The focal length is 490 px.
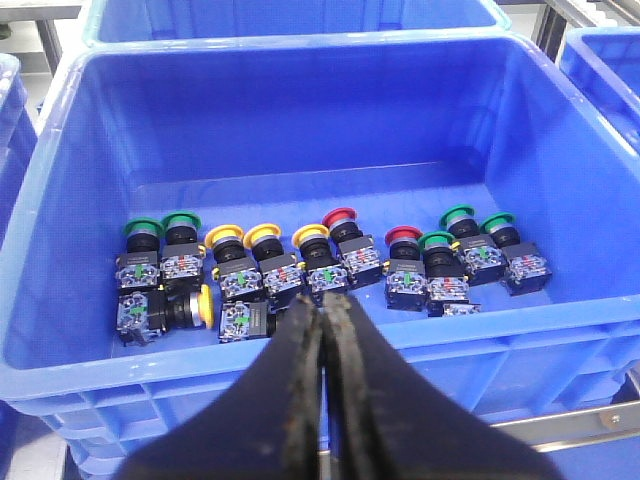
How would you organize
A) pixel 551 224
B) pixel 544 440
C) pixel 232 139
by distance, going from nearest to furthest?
pixel 544 440 → pixel 551 224 → pixel 232 139

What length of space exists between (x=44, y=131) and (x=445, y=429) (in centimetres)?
37.2

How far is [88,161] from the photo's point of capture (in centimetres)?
40.4

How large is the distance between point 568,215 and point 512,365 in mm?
178

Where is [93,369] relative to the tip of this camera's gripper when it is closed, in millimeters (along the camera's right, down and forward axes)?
(-108, 38, 120)

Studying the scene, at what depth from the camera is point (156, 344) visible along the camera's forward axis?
16.22 inches

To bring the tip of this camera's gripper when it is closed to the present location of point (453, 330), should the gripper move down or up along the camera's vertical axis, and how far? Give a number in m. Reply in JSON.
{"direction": "down", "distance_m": 0.026}

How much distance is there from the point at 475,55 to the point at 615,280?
0.251 meters

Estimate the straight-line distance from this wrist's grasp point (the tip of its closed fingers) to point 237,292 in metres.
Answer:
0.316

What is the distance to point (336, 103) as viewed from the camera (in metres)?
0.508

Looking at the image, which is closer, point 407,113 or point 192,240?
point 192,240

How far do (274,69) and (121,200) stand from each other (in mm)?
196

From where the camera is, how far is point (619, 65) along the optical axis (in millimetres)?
521

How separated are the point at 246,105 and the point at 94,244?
0.195 metres

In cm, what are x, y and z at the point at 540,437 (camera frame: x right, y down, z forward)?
(16.5, 16.4, 37.4)

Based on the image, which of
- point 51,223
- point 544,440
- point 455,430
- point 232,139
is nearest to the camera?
point 455,430

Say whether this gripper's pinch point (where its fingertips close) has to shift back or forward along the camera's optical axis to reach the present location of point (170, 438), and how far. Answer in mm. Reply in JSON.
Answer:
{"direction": "back", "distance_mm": 56}

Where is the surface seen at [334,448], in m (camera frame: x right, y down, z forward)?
(0.003, 0.049, 0.106)

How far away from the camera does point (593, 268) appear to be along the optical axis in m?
0.406

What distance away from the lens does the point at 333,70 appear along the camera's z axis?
18.89 inches

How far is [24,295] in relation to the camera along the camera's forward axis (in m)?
0.273

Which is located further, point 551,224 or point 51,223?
point 551,224

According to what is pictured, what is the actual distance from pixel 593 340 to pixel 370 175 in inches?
12.69

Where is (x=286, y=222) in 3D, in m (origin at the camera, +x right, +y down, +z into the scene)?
(-0.036, 0.003, 0.518)

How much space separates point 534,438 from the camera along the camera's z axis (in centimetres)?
37.3

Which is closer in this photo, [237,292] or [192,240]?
[237,292]

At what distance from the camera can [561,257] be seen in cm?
44.6
